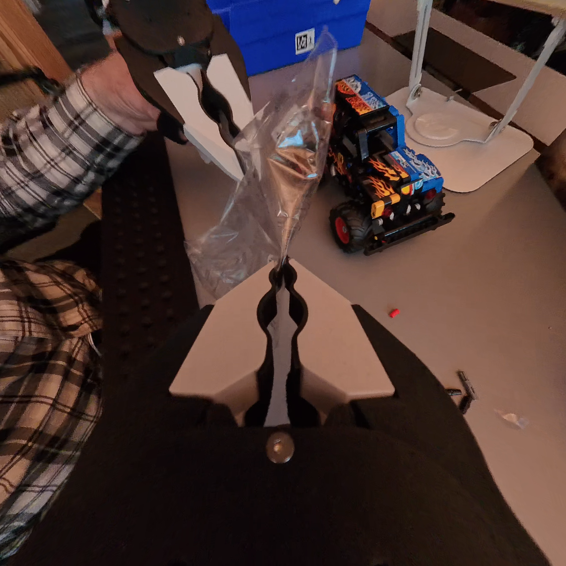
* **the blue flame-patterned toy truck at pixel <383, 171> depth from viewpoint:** 8.6 in
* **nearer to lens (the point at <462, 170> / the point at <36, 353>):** the point at <36, 353>
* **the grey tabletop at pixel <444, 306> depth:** 9.7 in
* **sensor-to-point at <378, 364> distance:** 2.8 in
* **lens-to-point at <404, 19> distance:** 21.7 in
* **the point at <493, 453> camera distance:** 7.5 in
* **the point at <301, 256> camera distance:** 11.3 in
